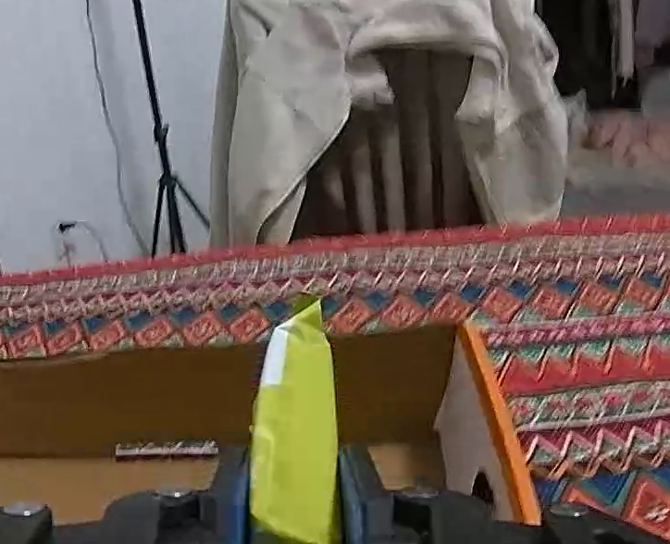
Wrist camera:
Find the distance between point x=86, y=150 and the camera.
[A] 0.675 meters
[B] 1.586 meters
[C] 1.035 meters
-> B
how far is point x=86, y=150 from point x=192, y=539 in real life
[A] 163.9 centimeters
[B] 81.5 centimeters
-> A
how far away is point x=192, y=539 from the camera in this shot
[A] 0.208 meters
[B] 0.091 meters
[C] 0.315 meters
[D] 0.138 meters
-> B
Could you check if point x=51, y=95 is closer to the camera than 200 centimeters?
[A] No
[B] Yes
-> B
